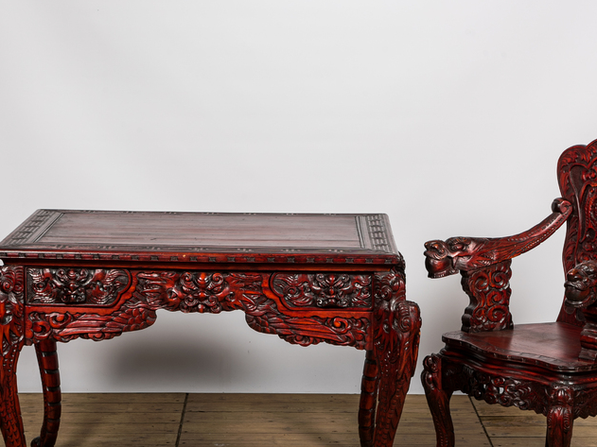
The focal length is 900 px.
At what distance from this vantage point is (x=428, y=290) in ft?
13.0

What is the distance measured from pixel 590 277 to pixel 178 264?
117 centimetres

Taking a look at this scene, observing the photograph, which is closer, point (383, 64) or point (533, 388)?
point (533, 388)

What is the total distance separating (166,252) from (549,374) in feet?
3.86

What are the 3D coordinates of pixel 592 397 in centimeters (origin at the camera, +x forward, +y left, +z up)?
(266, -88, -52)

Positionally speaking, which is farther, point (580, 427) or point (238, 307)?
point (580, 427)

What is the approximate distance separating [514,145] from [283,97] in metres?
1.01

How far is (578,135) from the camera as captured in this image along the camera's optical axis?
12.7 ft

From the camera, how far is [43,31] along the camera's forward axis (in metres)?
3.80

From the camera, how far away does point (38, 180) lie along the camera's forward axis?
12.8ft

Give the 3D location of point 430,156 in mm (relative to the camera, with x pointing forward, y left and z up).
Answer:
(3888, -571, 289)

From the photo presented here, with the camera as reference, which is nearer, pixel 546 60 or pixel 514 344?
pixel 514 344

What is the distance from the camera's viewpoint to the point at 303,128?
12.7 feet

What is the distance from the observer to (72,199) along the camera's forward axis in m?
3.90

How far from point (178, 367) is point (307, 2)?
5.46ft

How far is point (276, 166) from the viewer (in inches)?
153

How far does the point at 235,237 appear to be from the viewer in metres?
2.74

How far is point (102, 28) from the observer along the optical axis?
3807 millimetres

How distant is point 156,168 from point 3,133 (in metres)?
0.66

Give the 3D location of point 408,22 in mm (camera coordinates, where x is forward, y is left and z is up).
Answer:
(3812, -462, 846)

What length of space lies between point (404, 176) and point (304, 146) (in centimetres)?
45
